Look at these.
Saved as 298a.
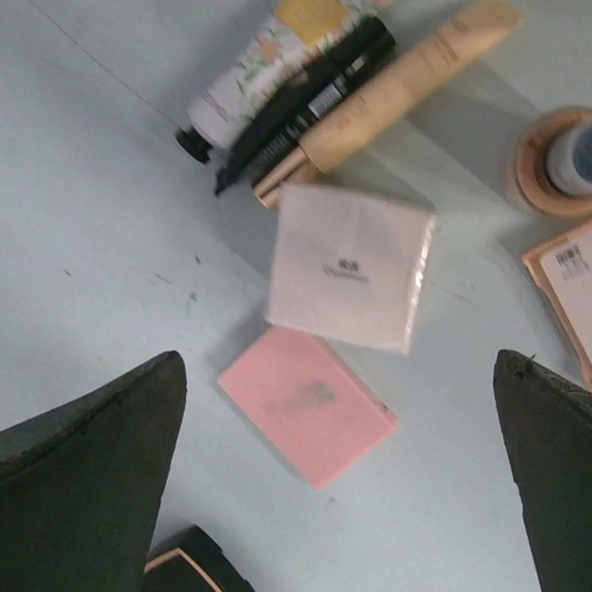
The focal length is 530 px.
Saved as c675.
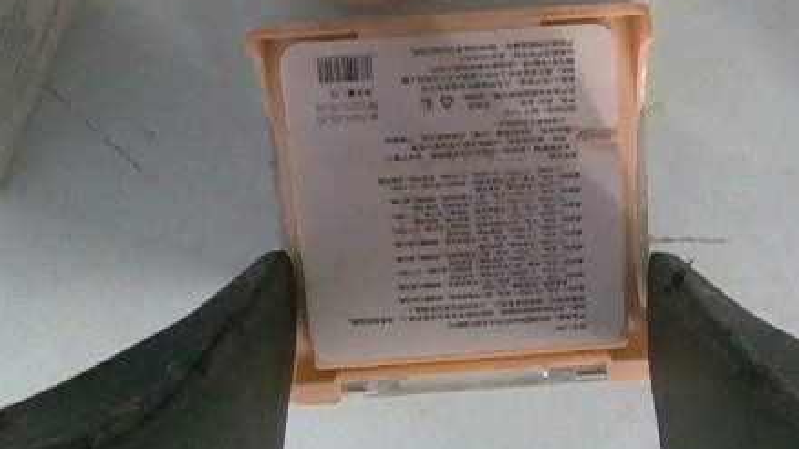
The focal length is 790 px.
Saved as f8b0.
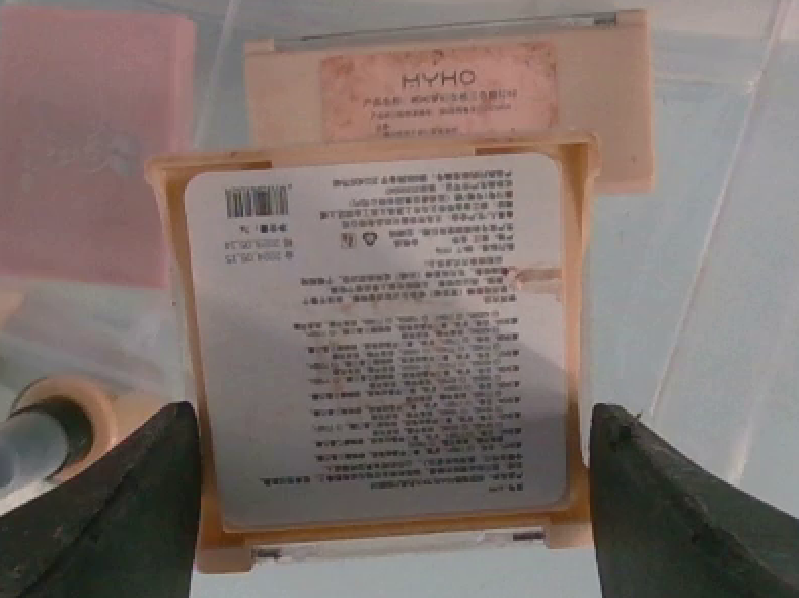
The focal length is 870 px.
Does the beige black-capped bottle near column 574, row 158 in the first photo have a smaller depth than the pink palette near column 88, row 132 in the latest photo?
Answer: Yes
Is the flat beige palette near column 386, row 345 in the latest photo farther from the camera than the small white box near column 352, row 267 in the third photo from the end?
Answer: No
